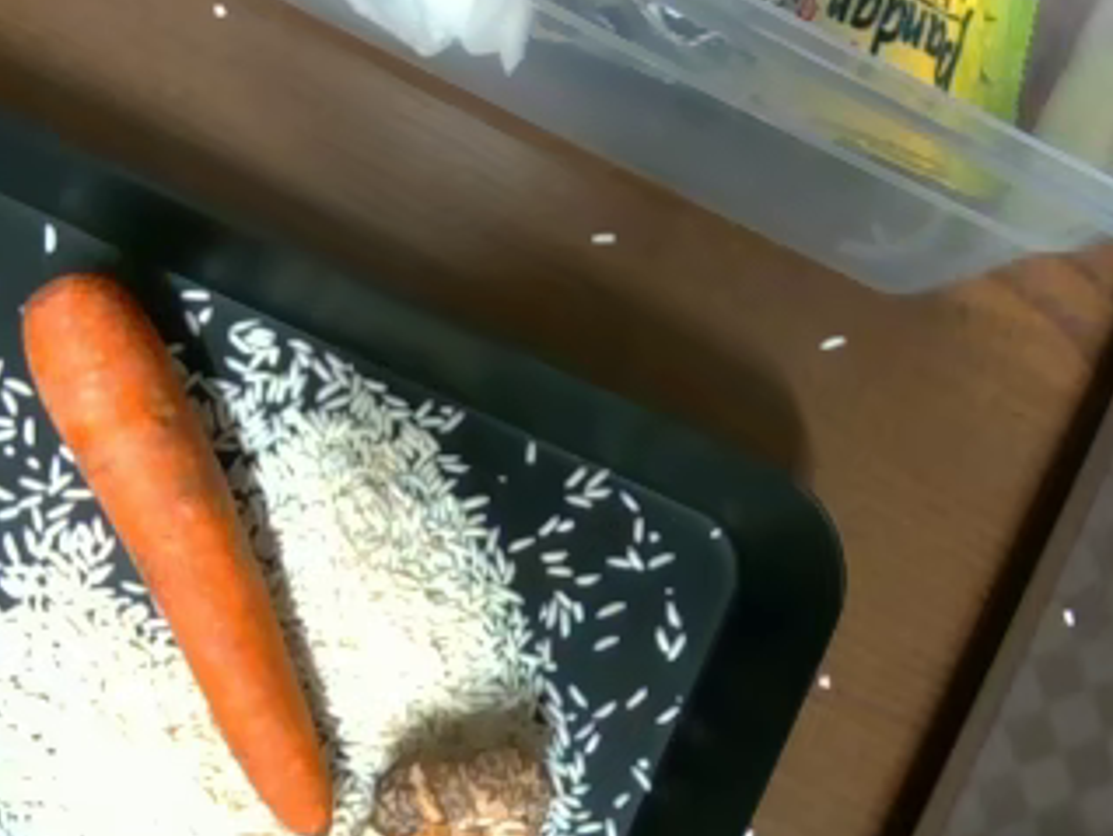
Which vertical edge of the frame is not the closest one to the orange carrot, right or left?
Answer: Right.
If the orange carrot were slid sideways to the nearer side edge of the photo, which edge would it reach, right or left?
Answer: Left.
